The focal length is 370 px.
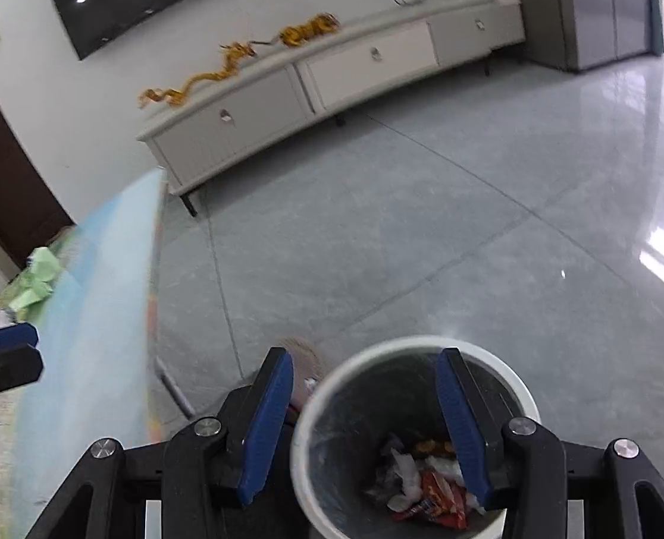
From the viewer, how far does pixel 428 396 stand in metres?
0.43

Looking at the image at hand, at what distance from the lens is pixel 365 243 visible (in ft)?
3.12

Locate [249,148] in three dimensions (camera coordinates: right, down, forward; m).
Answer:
(-0.325, -0.466, 1.341)

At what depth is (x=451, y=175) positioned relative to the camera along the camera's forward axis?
1033mm

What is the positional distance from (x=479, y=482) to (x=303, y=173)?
1.34m

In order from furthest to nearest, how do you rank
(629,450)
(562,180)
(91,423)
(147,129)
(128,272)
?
1. (147,129)
2. (562,180)
3. (128,272)
4. (91,423)
5. (629,450)

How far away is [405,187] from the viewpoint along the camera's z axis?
1.06 m

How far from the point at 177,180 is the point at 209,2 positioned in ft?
2.52

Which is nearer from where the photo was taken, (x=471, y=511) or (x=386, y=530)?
(x=386, y=530)

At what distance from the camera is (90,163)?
1353 mm

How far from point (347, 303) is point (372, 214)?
314mm

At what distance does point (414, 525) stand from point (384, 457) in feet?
0.38

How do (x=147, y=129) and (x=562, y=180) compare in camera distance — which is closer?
(x=562, y=180)

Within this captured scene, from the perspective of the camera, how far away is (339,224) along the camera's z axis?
3.418ft

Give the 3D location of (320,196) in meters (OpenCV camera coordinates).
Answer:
(-0.038, -0.238, 1.182)

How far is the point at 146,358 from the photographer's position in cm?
23.1

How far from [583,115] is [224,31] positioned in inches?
58.39

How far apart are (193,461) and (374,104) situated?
175.2cm

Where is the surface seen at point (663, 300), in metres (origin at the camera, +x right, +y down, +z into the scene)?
(0.679, 0.068, 0.522)

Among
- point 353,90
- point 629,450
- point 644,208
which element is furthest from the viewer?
point 353,90

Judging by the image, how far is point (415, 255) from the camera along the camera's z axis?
2.827ft

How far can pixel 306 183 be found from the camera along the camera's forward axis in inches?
50.04

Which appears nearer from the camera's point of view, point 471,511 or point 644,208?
point 471,511
